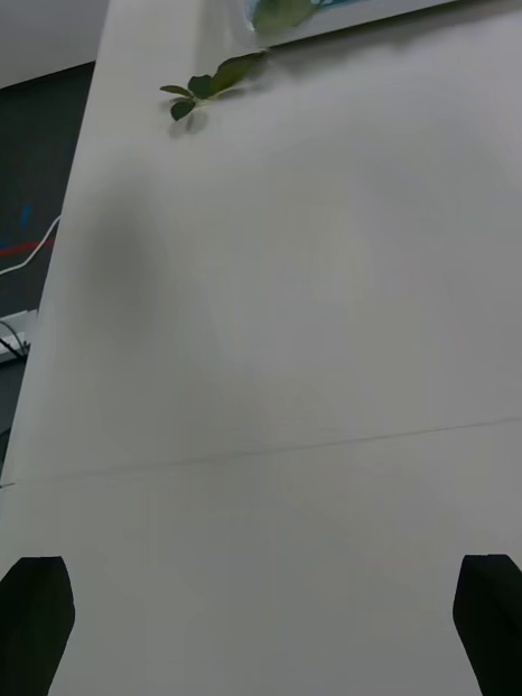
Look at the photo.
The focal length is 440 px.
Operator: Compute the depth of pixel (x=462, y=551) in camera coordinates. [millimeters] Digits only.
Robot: 248
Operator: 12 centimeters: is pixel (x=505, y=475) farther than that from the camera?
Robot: Yes
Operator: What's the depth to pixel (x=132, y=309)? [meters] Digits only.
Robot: 0.389
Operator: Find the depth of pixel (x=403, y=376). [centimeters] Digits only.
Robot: 30.5
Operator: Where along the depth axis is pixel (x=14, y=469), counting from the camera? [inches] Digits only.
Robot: 13.3
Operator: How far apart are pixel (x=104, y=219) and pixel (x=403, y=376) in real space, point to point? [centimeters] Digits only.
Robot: 34.3
